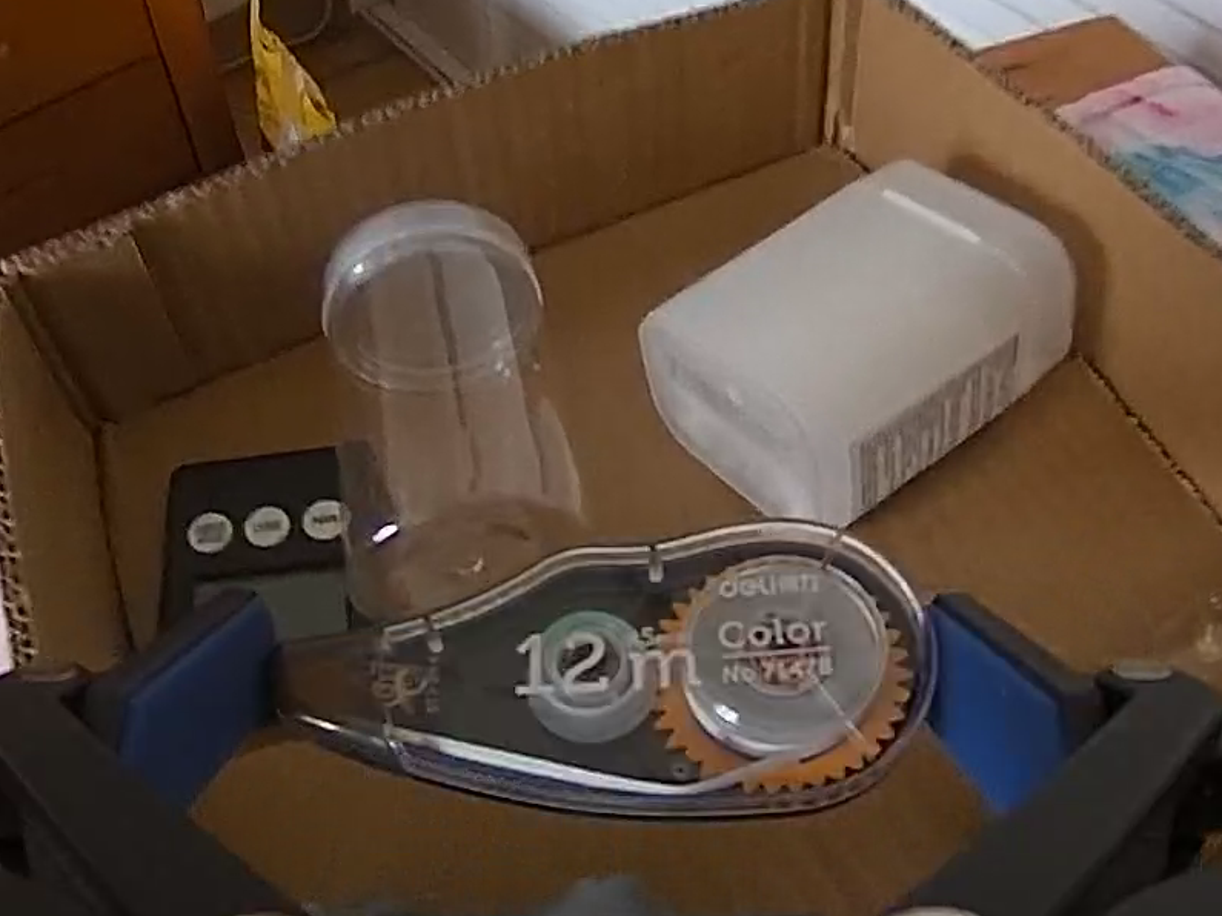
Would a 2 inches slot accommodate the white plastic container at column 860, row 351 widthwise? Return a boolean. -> False
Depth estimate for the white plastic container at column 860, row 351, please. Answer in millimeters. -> 231 millimeters.
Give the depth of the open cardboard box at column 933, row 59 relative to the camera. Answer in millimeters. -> 292 millimeters.
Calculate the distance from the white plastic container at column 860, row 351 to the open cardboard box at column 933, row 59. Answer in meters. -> 0.104 meters.
